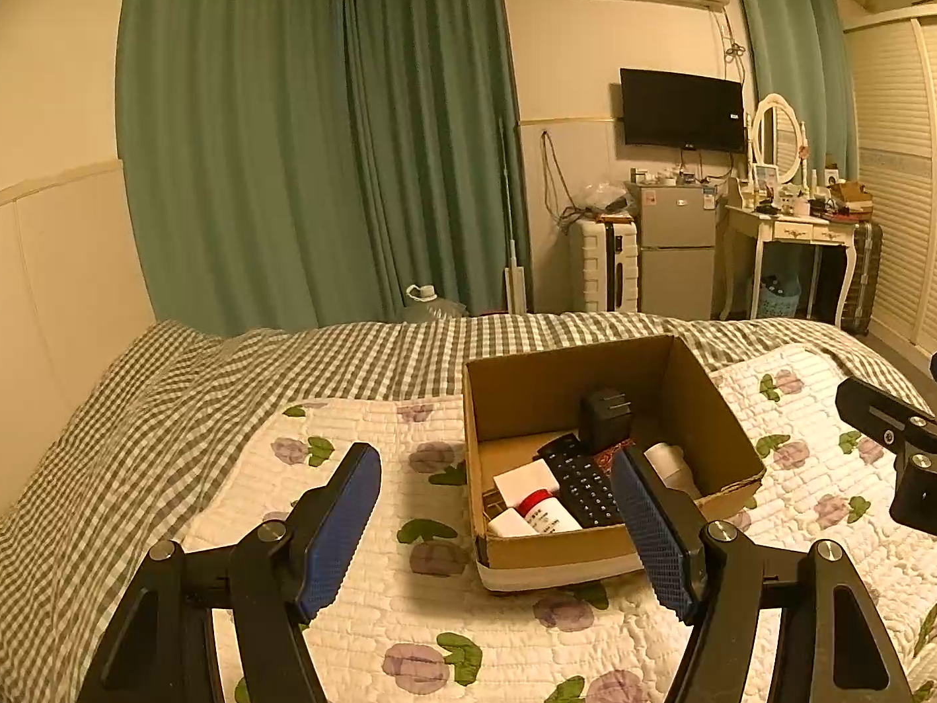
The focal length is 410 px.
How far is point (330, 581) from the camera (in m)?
0.076
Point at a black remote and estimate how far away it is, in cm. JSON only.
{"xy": [583, 478], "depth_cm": 33.9}
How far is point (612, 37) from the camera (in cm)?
164.0
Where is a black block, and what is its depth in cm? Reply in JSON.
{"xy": [606, 418], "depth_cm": 35.1}
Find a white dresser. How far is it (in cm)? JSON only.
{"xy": [794, 230], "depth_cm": 153.0}
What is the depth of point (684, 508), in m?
0.086
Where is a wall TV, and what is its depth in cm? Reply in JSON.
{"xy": [682, 108], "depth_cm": 170.0}
